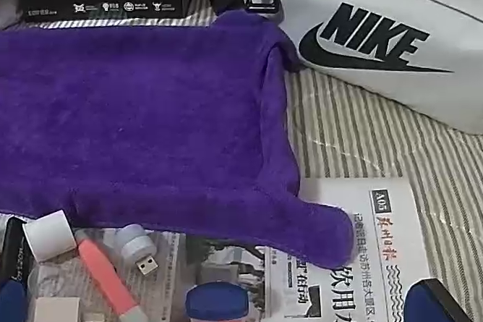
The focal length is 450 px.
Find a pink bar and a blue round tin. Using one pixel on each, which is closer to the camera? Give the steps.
Pink bar: at (110, 283), depth ≈ 27.3 cm
Blue round tin: at (218, 306), depth ≈ 24.2 cm
Compare the depths: 24.2 < 27.3
Answer: blue round tin
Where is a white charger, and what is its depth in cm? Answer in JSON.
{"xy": [63, 320], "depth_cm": 24.0}
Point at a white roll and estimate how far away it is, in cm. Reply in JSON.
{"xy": [51, 234], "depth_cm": 28.4}
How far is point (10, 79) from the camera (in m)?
0.437
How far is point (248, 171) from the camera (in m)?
0.345
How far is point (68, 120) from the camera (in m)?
0.390
